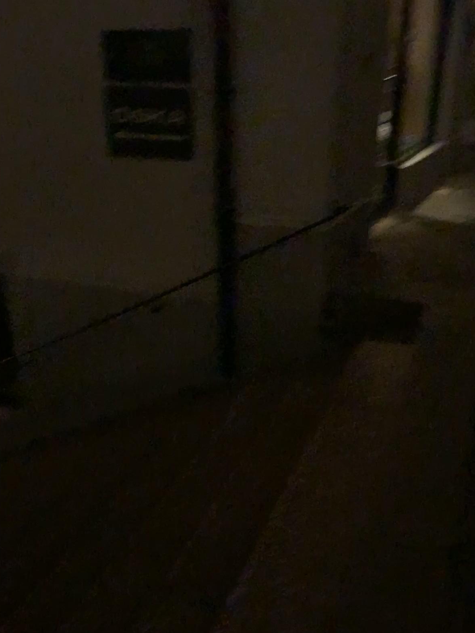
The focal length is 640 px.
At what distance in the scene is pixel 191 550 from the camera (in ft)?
7.74

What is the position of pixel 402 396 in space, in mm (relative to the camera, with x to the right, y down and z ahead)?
(718, 348, 2790)

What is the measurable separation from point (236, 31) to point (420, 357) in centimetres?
196

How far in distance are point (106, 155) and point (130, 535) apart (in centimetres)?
229

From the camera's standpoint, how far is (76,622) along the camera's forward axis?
233cm

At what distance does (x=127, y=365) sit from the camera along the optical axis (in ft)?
15.0

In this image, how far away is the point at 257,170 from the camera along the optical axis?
365 centimetres

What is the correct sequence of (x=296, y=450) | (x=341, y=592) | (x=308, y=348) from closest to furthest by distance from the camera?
(x=341, y=592) → (x=296, y=450) → (x=308, y=348)

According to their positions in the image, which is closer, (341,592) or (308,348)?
(341,592)

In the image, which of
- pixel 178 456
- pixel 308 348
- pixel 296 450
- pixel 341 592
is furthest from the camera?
pixel 308 348

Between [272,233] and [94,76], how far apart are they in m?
1.41

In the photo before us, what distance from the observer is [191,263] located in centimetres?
405

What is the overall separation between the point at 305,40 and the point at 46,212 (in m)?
2.05

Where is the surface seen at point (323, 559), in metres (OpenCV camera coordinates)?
(0.27, 0.76, 2.01)

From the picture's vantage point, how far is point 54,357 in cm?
475

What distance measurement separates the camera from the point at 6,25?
383 cm

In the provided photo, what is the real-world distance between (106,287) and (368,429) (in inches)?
90.7

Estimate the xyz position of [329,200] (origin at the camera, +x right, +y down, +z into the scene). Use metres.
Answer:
(0.54, -0.68, 3.73)

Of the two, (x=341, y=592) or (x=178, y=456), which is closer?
(x=341, y=592)

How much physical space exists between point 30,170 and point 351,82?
212cm

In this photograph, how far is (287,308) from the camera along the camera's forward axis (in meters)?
3.90

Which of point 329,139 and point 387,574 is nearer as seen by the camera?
point 387,574

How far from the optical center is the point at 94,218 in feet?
13.7
